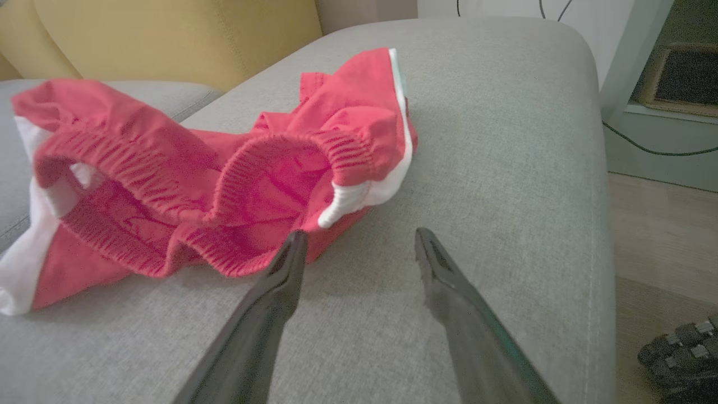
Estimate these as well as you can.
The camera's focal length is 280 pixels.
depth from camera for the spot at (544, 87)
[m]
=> around 0.28 metres
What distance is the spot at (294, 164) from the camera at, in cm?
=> around 13 centimetres
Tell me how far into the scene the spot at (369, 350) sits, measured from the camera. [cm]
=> around 13 centimetres
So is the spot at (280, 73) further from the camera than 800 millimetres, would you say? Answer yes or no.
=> no
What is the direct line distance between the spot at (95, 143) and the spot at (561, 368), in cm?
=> around 23 centimetres
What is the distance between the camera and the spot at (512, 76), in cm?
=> around 30 centimetres
